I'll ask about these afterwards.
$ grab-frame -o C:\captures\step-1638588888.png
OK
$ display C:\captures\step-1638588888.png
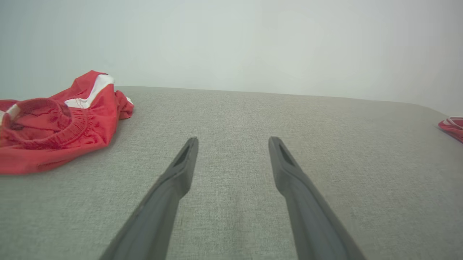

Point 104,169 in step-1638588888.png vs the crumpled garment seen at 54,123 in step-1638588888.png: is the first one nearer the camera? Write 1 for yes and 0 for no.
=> 1
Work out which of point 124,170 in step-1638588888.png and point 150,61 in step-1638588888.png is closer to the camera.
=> point 124,170 in step-1638588888.png
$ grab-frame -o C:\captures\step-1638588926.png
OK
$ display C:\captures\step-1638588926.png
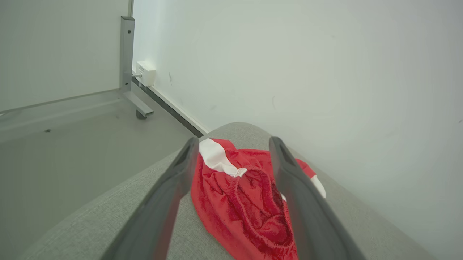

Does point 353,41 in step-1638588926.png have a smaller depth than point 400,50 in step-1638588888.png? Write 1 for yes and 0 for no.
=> 1
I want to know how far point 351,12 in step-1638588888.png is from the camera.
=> 497mm
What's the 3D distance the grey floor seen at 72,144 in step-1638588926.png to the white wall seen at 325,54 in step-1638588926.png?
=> 870mm
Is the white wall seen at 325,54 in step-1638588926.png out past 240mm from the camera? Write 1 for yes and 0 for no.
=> 1
